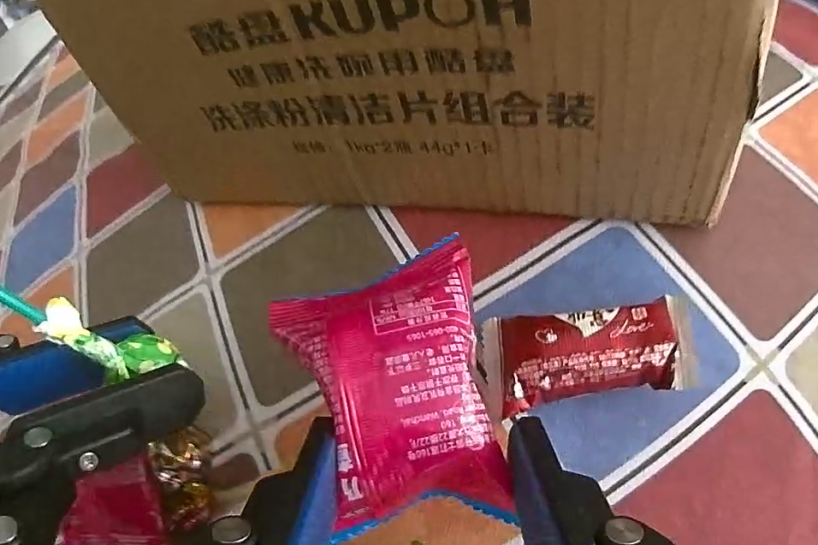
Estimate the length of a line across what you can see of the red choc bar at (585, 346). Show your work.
Actual span ≈ 2.3 cm
Endpoints: (581, 310), (592, 393)
Span in the image = √((592 − 581)² + (393 − 310)²) = 84 px
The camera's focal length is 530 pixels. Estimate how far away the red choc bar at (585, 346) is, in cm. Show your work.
Depth = focal length × actual span / span in the image = 530 × 2.3 / 84 = 14.5 cm
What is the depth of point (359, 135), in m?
0.17
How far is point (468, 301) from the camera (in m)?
0.13
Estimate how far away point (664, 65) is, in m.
0.11
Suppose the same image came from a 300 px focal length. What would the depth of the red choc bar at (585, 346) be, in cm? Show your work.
Depth = focal length × actual span / span in the image = 300 × 2.3 / 84 = 8.2 cm
